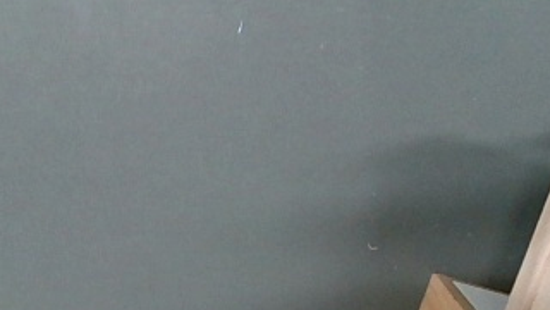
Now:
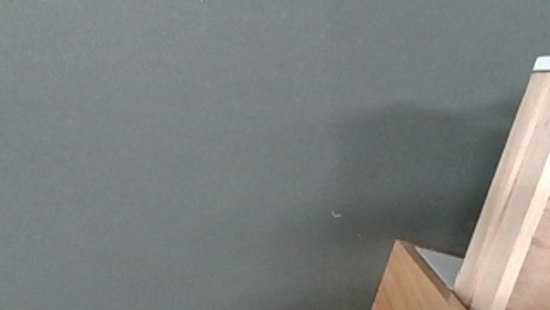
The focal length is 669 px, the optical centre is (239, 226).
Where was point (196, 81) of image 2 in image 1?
[233, 113]
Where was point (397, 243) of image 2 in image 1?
[435, 277]
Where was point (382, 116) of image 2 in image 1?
[421, 148]
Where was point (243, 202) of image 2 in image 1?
[278, 233]
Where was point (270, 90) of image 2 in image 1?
[308, 122]
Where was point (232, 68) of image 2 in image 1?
[270, 99]
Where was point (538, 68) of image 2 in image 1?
out of view
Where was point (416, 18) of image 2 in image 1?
[457, 50]
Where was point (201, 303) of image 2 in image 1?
out of view
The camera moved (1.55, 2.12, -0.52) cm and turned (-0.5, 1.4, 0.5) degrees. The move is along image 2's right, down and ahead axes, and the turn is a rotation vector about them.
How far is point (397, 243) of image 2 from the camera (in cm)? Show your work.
Match in image 1: (435, 277)
Lens distortion: small
Corrected for the turn = (435, 277) rotated by (0.5, -1.4, -0.5) degrees = (418, 269)
Disparity in y = 269 - 243 = 26 px
Pixels from centre = 269 - 226 = 43 px
Depth = (focal length × move down - pixels from centre × move ahead) / disparity = (669 × 2.12 - 43 × (-0.52)) / 26 = (1418.28 - (-22.36)) / 26 = 1440.64 / 26 = 55.4 cm
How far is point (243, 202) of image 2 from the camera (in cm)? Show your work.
Match in image 1: (278, 233)
Lens distortion: small
Corrected for the turn = (278, 233) rotated by (0.5, -1.4, -0.5) degrees = (262, 227)
Disparity in y = 227 - 202 = 25 px
Pixels from centre = 227 - 226 = 1 px
Depth = (focal length × move down - pixels from centre × move ahead) / disparity = (669 × 2.12 - 1 × (-0.52)) / 25 = (1418.28 - (-0.52)) / 25 = 1418.8 / 25 = 56.8 cm
